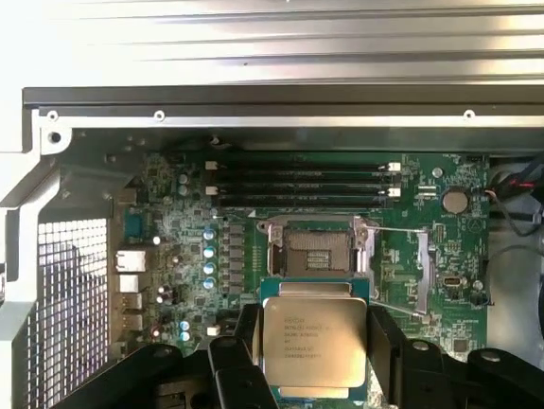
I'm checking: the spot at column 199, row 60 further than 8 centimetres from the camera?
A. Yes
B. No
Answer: A
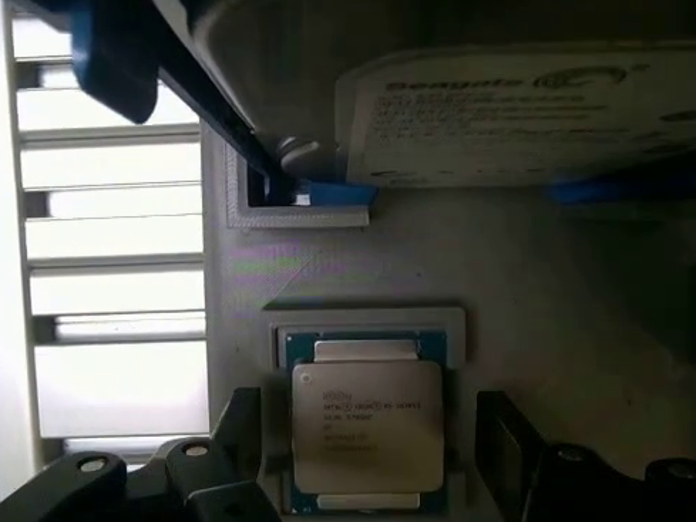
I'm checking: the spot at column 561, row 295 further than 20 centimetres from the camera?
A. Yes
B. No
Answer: B
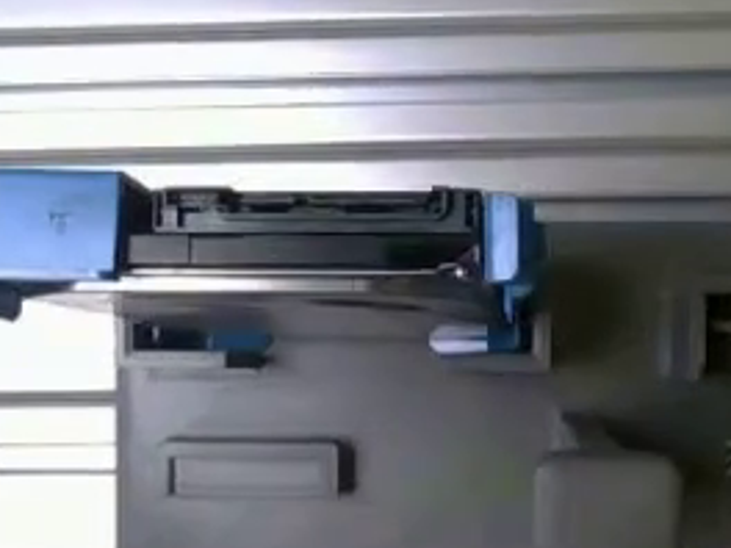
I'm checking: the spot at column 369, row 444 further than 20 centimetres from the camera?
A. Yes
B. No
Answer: A
